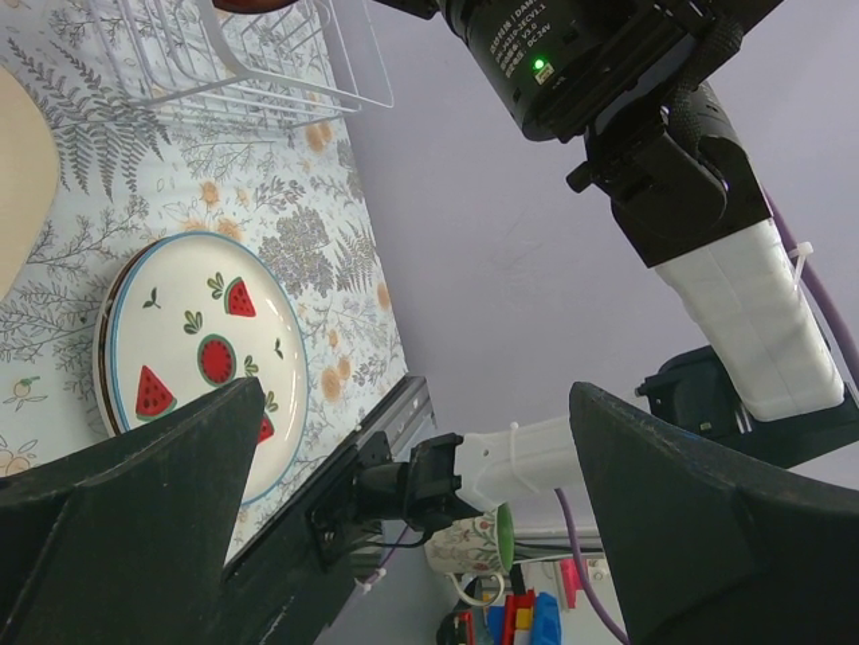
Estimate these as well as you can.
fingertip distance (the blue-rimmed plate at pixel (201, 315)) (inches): 12
